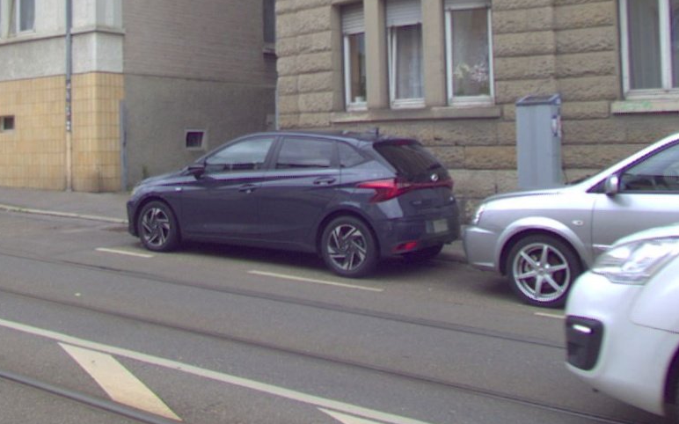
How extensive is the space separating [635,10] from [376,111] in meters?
3.62

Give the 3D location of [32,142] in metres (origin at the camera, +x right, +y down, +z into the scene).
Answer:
(-6.21, -1.31, 17.11)

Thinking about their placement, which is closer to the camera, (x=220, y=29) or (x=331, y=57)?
(x=331, y=57)

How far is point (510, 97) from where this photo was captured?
12.2 m

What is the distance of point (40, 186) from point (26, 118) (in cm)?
166

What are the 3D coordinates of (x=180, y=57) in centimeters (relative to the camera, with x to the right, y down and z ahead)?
(-333, -314, 1813)

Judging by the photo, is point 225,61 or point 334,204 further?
point 225,61

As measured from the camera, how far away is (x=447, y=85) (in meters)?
12.6

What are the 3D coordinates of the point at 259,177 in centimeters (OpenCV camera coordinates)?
(-86, -35, 945)

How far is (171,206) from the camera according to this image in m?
10.2

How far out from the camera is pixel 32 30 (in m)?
16.9

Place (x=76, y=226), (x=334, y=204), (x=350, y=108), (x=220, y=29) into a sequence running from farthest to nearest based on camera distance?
(x=220, y=29) → (x=350, y=108) → (x=76, y=226) → (x=334, y=204)

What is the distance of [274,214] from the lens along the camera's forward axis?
9.39m

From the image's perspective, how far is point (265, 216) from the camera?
9474mm

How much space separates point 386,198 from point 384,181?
166 millimetres

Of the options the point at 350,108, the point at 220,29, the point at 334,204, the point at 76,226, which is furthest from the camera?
the point at 220,29

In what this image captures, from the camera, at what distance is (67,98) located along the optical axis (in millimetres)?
16501

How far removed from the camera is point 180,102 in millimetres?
18179

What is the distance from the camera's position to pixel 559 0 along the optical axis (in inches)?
471

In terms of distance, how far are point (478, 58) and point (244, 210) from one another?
4.94 meters

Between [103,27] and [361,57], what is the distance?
5.43 metres

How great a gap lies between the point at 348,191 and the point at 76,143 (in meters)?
9.08

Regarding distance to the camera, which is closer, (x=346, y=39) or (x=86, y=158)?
(x=346, y=39)
